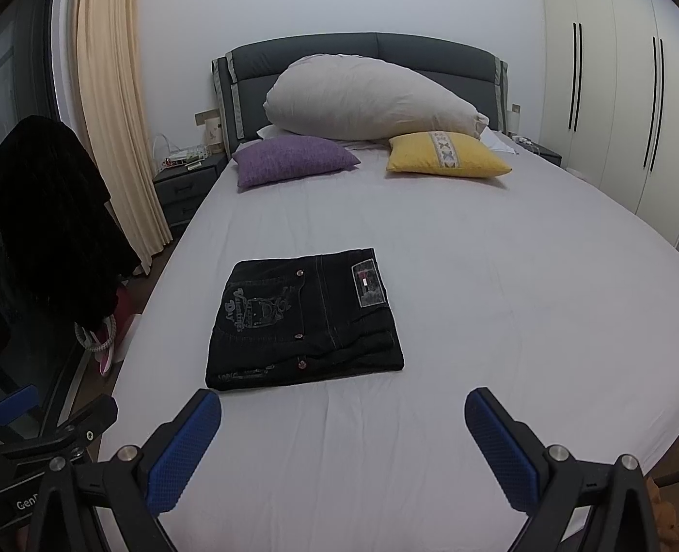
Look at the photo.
> From where this photo was taken, how far away is the surface at 556,393?
A: 24.7 cm
B: 11.7 cm
A: 24.7 cm
> From the camera's viewpoint, is the surface at 170,316 closer in than the surface at 520,75?
A: No
B: Yes
B: Yes
> depth of the surface at 519,233
A: 56.2 cm
B: 118.1 cm
A: 56.2 cm
